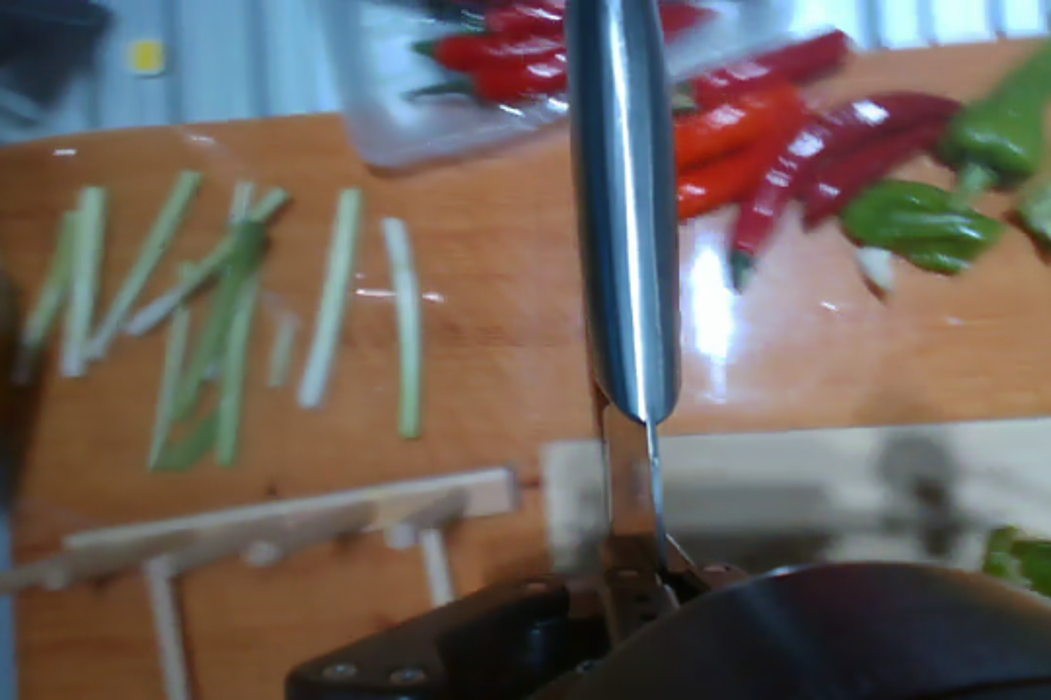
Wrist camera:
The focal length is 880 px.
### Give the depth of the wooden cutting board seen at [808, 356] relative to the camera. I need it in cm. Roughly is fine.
37cm

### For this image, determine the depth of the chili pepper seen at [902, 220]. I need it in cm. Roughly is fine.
35cm

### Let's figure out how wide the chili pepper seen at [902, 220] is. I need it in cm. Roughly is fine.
3cm

